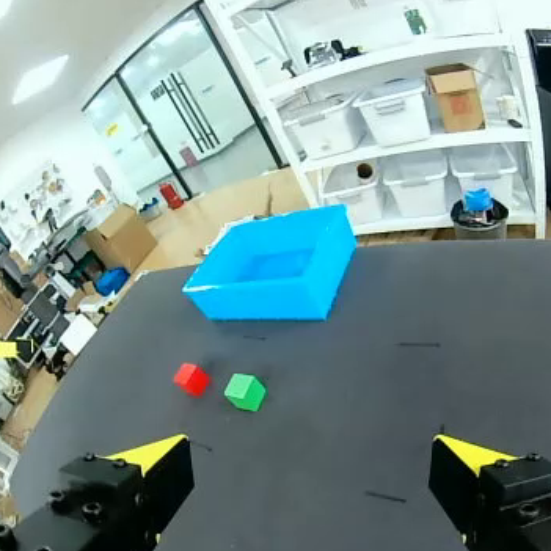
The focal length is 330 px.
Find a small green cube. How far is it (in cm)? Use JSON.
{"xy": [244, 390], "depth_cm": 34.8}
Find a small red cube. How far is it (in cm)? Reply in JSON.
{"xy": [192, 379], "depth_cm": 39.9}
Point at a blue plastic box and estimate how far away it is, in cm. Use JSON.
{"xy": [275, 269], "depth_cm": 54.0}
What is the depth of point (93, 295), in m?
3.036
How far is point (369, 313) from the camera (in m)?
0.396
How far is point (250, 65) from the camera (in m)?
1.094
